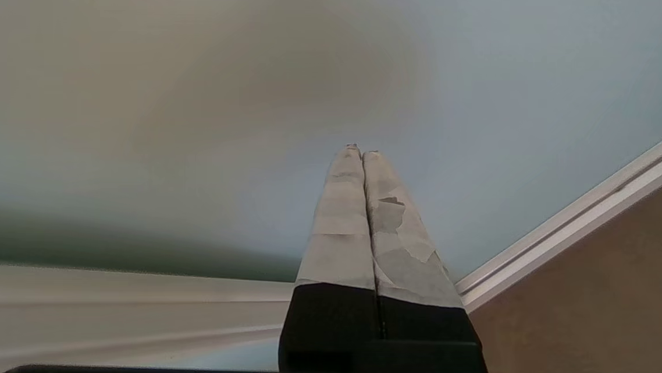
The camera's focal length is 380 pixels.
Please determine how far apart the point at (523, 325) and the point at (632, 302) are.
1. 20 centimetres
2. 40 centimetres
1. 20 centimetres
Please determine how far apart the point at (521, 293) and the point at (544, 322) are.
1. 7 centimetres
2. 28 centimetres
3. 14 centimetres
1. 7 centimetres
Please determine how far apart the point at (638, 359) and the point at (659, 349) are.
4 centimetres
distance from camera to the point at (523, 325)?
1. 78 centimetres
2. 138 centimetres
1. 78 centimetres
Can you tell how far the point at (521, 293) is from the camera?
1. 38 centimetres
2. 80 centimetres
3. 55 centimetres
2. 80 centimetres
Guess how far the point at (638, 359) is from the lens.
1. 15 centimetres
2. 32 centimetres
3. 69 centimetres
3. 69 centimetres
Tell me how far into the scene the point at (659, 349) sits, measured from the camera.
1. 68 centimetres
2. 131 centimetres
1. 68 centimetres
